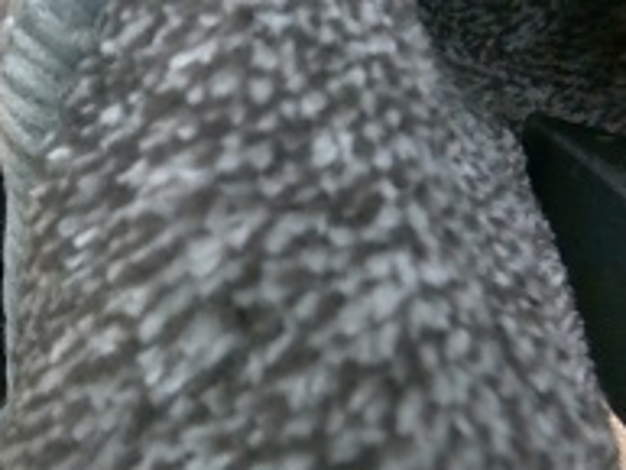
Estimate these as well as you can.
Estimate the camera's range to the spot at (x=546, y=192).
About 0.097 meters from the camera.
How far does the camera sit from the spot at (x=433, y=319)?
I'd say 0.047 meters.
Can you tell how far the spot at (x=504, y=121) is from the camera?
0.099 meters, roughly.
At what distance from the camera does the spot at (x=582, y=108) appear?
The depth is 0.099 meters.
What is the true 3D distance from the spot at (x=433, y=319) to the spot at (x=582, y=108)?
0.063 meters
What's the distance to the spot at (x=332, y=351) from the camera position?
0.045 meters from the camera.
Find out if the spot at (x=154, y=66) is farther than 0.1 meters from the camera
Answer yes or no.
No
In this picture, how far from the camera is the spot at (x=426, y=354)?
It's about 0.046 meters away.
